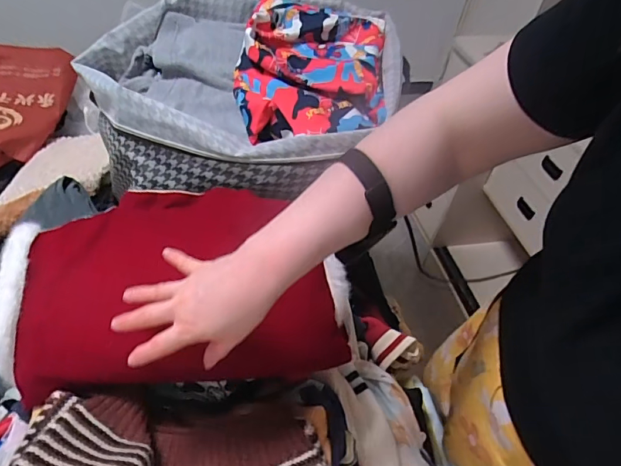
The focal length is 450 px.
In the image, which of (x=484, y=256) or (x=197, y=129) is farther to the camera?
(x=484, y=256)

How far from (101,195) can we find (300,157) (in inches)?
23.00

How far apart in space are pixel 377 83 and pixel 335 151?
215mm

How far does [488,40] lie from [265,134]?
3.632 feet

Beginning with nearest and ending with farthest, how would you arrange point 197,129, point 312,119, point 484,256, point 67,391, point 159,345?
point 159,345 → point 67,391 → point 197,129 → point 312,119 → point 484,256

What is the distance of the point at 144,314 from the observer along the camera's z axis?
1.394ft

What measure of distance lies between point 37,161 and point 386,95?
2.848 ft

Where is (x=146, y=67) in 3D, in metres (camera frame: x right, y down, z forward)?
(-0.306, -0.310, 0.815)

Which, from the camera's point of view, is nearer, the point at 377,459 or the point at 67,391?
the point at 67,391

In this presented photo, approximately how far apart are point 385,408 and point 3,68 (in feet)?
4.221

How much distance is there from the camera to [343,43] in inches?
32.99

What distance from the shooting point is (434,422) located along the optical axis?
2.430 feet

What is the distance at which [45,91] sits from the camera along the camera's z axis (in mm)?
1202

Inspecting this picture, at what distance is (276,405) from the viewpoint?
0.572 meters

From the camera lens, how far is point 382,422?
2.073 ft

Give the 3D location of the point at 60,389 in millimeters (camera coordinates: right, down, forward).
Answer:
(-283, 177, 488)

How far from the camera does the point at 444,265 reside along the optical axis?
1.680 m

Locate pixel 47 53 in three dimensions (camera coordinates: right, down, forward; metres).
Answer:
(-0.746, -0.509, 1.219)

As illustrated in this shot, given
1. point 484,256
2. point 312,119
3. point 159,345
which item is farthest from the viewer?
point 484,256

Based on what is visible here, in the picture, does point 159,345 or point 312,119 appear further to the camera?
point 312,119

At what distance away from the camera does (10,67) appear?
46.21 inches

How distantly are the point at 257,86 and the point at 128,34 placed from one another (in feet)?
0.903

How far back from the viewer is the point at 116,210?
551 mm
